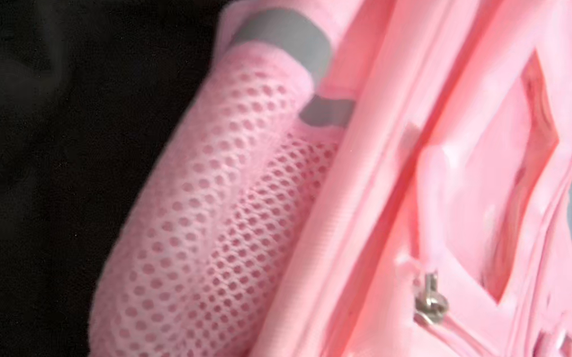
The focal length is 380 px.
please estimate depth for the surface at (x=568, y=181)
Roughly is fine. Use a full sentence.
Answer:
The range from the camera to the surface at (x=568, y=181) is 0.22 m.
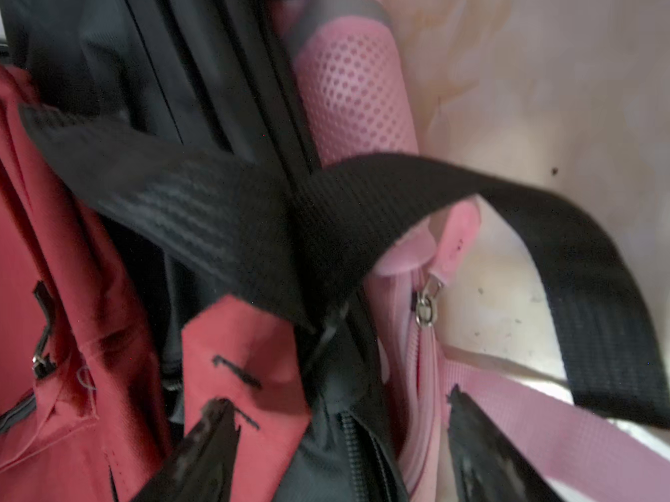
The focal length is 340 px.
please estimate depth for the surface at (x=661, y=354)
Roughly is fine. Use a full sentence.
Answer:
The range from the camera to the surface at (x=661, y=354) is 0.10 m.
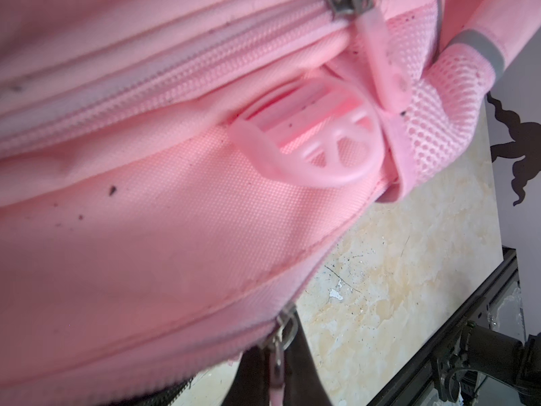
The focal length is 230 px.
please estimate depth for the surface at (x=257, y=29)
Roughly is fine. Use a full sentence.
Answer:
The range from the camera to the surface at (x=257, y=29) is 0.06 m.
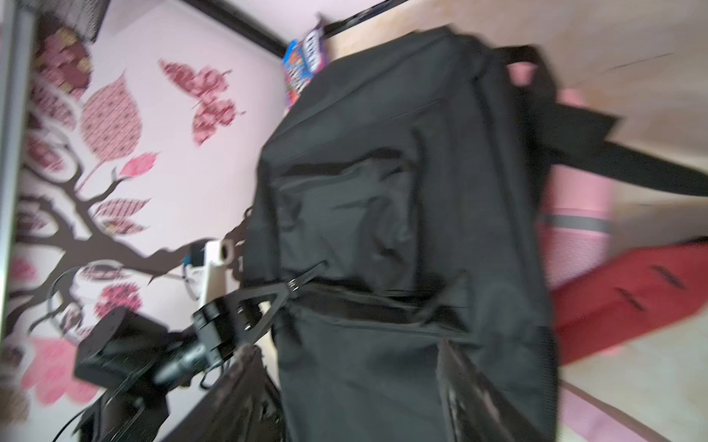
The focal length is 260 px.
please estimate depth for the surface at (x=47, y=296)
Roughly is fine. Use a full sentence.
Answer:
The range from the camera to the surface at (x=47, y=296) is 0.48 m.
